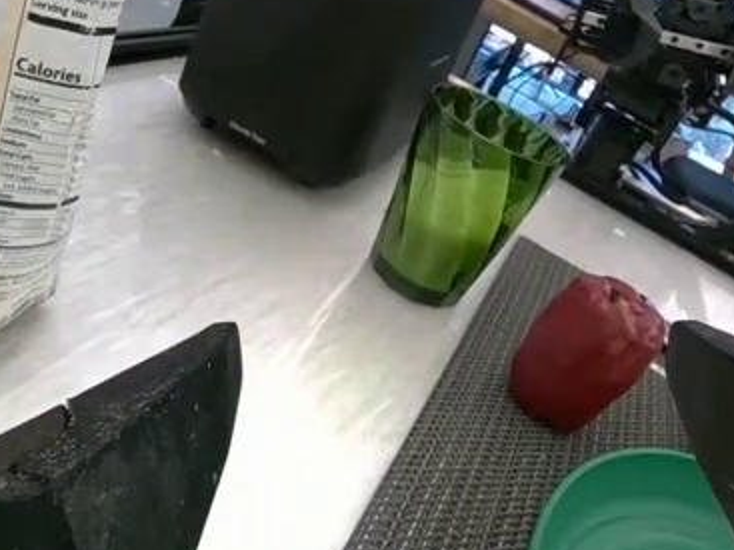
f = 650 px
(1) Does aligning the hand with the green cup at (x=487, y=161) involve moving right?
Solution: yes
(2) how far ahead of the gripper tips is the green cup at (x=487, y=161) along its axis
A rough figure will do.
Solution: Still 0.25 metres.
